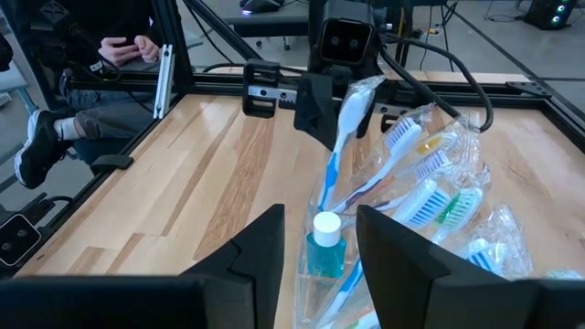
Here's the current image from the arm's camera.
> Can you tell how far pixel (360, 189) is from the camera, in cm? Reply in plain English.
Along the camera's viewing axis, pixel (360, 189) is 26.0 cm out.
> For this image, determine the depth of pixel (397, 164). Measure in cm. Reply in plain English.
Measured from the camera, pixel (397, 164) is 22.6 cm away.
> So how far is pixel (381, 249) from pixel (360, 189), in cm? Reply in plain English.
In the real scene, pixel (381, 249) and pixel (360, 189) are separated by 18.4 cm, point to point.
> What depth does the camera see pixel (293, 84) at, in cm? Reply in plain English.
In camera coordinates, pixel (293, 84) has a depth of 29.3 cm.
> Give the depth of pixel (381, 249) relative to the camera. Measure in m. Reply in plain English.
In camera coordinates, pixel (381, 249) has a depth of 0.080 m.
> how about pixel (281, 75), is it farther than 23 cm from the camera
yes
